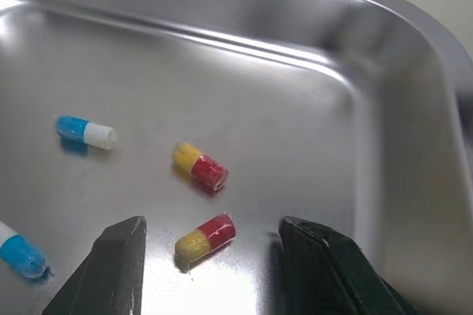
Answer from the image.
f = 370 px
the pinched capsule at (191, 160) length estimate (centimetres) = 1.9
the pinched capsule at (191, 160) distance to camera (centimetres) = 11.5
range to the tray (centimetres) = 14.1
